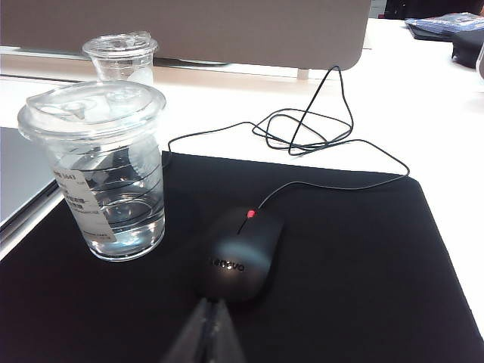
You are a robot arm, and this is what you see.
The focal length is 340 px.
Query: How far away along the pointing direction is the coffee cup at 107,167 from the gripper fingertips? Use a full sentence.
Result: The gripper's remaining advance to be level with the coffee cup at 107,167 is 13.7 centimetres.
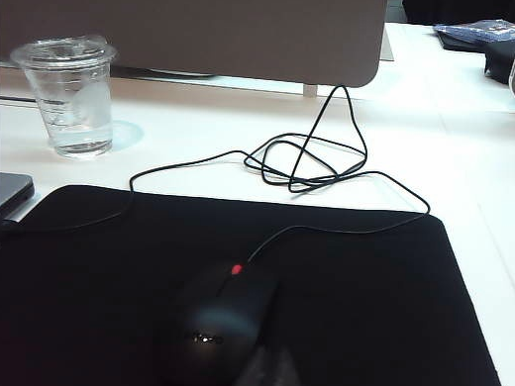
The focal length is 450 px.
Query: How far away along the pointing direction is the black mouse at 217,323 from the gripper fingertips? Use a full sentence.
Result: The gripper's remaining advance to be level with the black mouse at 217,323 is 12.2 centimetres.
